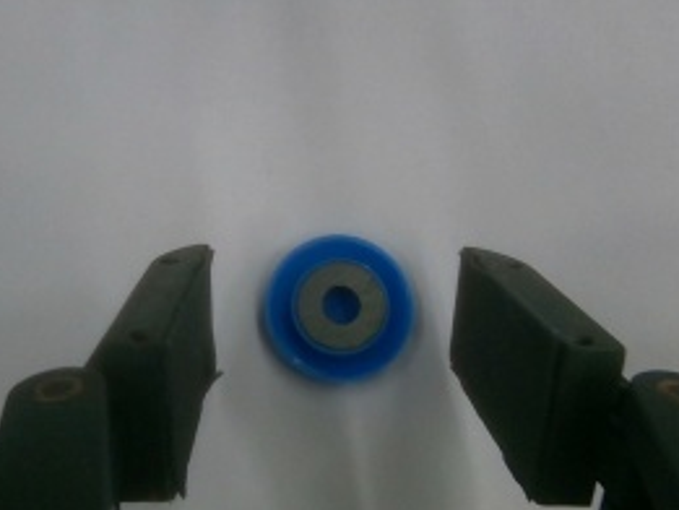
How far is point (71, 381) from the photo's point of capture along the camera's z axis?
62mm

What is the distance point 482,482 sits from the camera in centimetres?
11.6

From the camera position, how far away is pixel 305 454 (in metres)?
0.114

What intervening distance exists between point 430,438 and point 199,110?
87mm

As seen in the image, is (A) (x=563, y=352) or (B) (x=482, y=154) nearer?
(A) (x=563, y=352)

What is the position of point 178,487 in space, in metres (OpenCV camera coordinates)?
(-0.021, 0.030, 0.071)

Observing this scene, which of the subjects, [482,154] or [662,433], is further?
[482,154]

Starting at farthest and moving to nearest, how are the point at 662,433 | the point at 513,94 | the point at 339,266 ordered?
the point at 513,94
the point at 339,266
the point at 662,433

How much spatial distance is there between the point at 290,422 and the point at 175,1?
0.335ft

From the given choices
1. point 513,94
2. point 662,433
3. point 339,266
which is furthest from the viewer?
point 513,94

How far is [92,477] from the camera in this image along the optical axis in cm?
4.9

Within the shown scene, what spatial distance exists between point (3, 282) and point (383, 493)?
9.1 cm

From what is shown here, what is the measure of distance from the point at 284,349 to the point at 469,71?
7.8cm

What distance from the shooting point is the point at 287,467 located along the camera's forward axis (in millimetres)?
113

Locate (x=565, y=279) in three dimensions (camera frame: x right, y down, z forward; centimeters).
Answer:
(4.8, 0.5, 12.7)

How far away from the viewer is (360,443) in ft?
0.378

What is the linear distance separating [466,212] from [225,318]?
0.058 meters

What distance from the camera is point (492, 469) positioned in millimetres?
117

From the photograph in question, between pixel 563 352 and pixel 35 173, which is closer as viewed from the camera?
pixel 563 352

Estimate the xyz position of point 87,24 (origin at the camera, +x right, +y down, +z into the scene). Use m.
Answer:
(-0.061, -0.056, 0.130)

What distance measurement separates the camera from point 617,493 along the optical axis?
6.8 centimetres

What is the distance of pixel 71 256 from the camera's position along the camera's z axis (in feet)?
0.387

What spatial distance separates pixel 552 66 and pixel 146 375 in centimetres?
11.9
